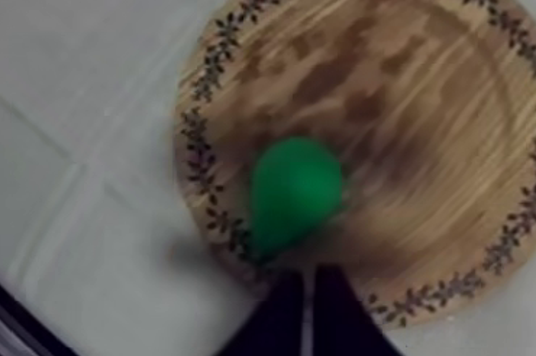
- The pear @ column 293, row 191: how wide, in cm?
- 7.3cm
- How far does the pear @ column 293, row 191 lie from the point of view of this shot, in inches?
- 14.4in
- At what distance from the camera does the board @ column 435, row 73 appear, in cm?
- 42.8cm
